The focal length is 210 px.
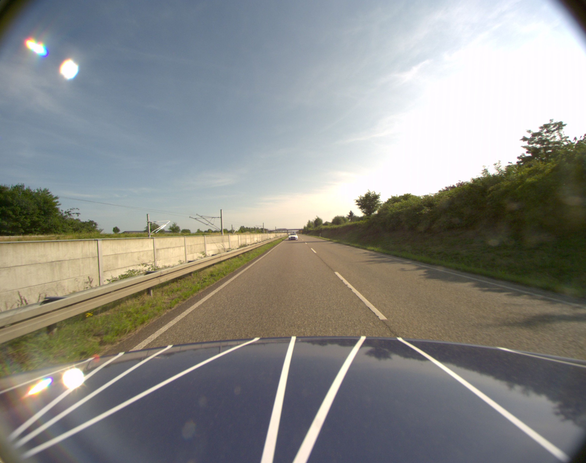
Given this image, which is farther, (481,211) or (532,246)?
(481,211)

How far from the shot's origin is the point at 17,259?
9.07 meters

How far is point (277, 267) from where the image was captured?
10157mm

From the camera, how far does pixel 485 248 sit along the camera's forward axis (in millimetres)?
9671

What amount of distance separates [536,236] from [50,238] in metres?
52.9

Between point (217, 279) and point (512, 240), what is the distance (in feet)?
42.0

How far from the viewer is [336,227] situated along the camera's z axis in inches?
2200

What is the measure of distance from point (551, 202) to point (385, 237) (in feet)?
44.1

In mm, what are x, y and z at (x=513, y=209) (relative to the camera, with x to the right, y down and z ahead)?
(11508, -1288, 10767)

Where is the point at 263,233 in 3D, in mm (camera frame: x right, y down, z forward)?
(-11326, -7, 75294)

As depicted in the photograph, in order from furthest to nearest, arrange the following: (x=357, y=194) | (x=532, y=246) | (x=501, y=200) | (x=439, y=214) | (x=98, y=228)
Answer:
(x=98, y=228) → (x=357, y=194) → (x=439, y=214) → (x=501, y=200) → (x=532, y=246)

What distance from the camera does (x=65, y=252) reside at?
36.0 ft

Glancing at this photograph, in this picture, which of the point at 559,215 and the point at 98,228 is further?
the point at 98,228

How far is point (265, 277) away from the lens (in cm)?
792

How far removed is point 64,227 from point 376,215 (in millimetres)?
65355

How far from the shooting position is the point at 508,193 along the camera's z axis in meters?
10.8

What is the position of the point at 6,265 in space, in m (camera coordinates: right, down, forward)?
(-12.18, 1.36, 8.71)

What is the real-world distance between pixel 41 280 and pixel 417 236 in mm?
23286

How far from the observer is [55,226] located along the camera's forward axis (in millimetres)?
42752

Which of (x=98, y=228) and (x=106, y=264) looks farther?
(x=98, y=228)

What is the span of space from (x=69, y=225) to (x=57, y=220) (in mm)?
4357

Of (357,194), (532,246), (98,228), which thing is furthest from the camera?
(98,228)

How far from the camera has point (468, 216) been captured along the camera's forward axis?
14225mm
